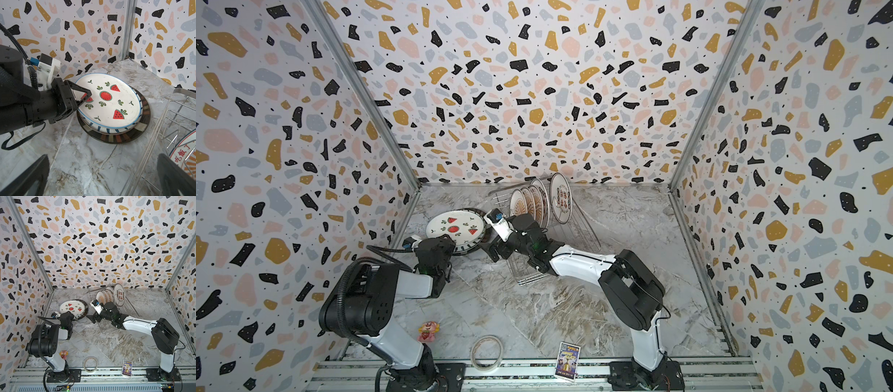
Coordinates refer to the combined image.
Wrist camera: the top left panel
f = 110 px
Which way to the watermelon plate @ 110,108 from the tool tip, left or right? right
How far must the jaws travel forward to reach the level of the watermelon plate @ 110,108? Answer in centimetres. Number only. 20.5
